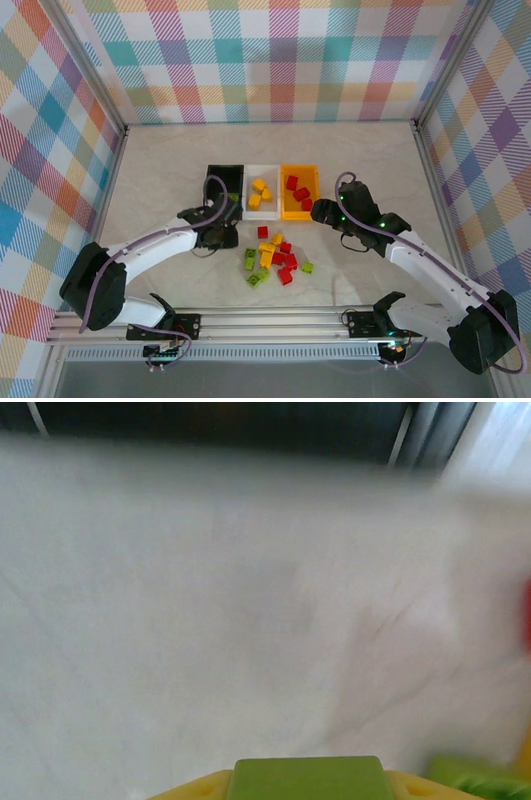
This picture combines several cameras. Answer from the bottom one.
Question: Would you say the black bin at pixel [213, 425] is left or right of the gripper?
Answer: left

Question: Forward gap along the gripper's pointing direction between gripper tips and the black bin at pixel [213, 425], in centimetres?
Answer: approximately 4.5 cm

